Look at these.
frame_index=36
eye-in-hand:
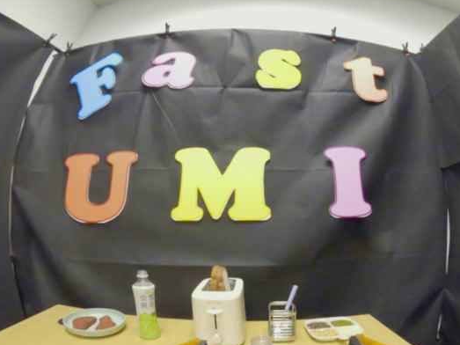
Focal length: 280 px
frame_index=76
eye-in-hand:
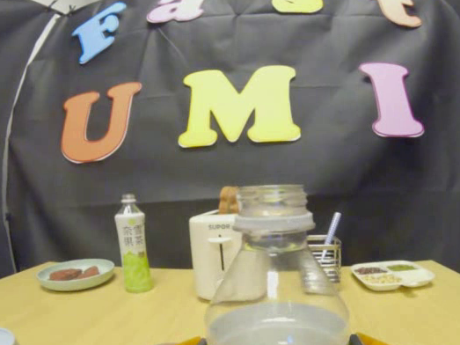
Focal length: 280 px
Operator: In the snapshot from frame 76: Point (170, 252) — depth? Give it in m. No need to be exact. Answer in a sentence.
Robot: Point (170, 252) appears at a camera distance of 0.75 m.
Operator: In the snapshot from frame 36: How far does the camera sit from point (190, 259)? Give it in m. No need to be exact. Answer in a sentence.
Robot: The camera depth at point (190, 259) is 0.91 m.
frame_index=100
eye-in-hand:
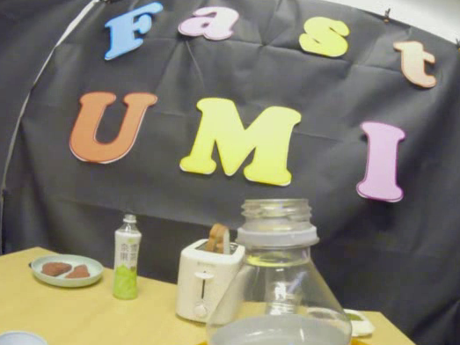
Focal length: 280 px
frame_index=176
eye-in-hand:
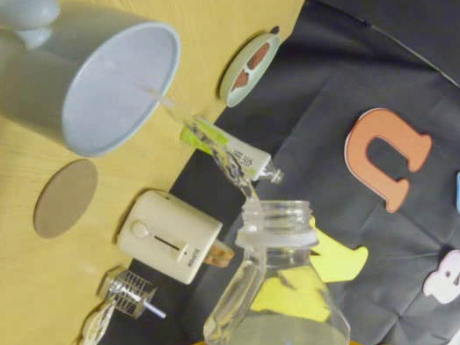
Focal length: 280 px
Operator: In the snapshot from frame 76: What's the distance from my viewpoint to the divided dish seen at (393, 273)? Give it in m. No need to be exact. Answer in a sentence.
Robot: The distance from the camera to the divided dish seen at (393, 273) is 0.45 m.
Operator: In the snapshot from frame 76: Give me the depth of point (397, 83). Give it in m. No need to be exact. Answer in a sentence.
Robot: The distance between the camera and point (397, 83) comes out to 0.73 m.
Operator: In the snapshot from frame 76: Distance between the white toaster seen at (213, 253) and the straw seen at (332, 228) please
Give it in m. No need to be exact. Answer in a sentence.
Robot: The Euclidean distance from the white toaster seen at (213, 253) to the straw seen at (332, 228) measures 0.26 m.
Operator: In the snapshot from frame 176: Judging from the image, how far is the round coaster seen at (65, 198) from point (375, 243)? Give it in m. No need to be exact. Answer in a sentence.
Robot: Point (375, 243) lies at a distance from the round coaster seen at (65, 198) of about 0.85 m.
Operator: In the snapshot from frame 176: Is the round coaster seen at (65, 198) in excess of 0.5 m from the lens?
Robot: No.
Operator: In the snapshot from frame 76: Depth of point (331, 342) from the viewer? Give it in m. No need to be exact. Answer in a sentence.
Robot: The depth of point (331, 342) is 0.08 m.
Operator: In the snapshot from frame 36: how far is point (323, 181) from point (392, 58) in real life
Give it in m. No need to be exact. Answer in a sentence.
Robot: The 3D distance between point (392, 58) and point (323, 181) comes to 0.87 m.
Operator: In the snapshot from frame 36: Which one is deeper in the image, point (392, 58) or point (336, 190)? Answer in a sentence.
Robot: Between point (336, 190) and point (392, 58), the one lying at greater depth is point (392, 58).
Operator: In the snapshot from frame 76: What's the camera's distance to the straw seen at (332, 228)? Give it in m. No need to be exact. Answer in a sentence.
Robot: The straw seen at (332, 228) sits 0.54 m from the camera.
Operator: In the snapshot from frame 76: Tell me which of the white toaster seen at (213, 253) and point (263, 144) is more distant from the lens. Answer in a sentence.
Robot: As for the white toaster seen at (213, 253) and point (263, 144), the farther away is point (263, 144).
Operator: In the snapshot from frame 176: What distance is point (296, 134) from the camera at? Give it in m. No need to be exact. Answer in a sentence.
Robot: The distance between the camera and point (296, 134) comes out to 0.76 m.
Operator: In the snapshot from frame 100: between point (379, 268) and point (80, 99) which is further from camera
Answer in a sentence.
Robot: Comparing point (379, 268) with point (80, 99), the object at greater depth is point (80, 99).
